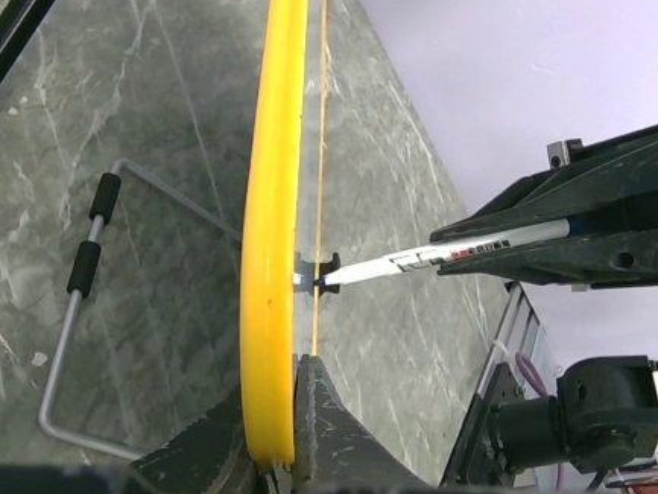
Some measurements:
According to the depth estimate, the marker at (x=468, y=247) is 28.1 cm from the camera.
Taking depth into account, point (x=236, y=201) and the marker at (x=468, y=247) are 17.4 cm apart.
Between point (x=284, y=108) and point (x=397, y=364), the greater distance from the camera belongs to point (x=397, y=364).
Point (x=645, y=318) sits 77.2 cm from the camera.
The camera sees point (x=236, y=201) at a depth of 39.6 cm.
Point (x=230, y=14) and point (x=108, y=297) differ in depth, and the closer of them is point (x=108, y=297).
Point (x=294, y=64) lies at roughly 9.7 cm from the camera.
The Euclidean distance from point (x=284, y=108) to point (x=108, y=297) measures 22.4 cm.
